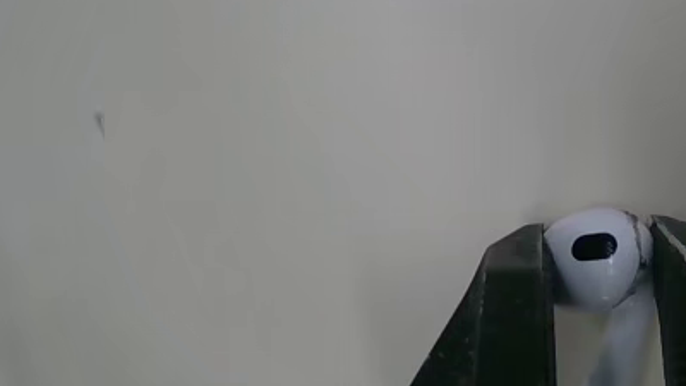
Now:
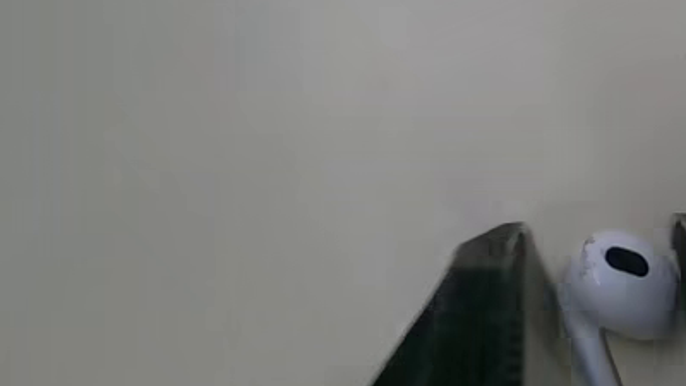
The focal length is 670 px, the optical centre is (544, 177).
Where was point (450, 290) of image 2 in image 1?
on the gripper
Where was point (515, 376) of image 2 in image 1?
on the gripper
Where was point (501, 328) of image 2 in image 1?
on the gripper
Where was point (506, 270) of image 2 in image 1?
on the gripper
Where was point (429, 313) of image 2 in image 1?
on the gripper
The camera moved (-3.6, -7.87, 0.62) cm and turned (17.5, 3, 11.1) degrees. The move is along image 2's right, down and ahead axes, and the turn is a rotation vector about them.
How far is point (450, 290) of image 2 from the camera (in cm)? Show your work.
Same point in image 1: it moves with the camera, so can't triangulate
Depth by eye ≈ 7.7 cm
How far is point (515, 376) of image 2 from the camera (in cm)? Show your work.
Same point in image 1: it moves with the camera, so can't triangulate
Depth by eye ≈ 7.5 cm
